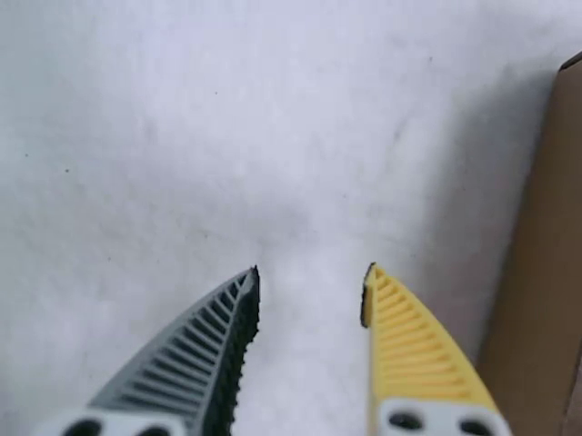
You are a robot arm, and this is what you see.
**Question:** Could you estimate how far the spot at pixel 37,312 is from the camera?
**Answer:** ~15.5 centimetres.

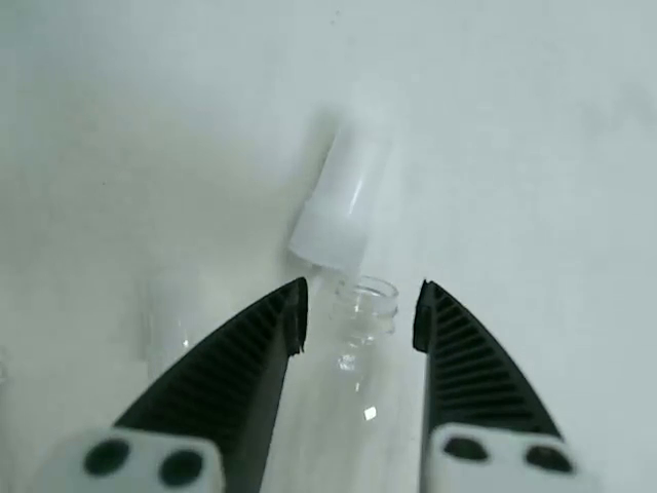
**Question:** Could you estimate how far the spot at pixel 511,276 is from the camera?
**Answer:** ~17.5 centimetres.

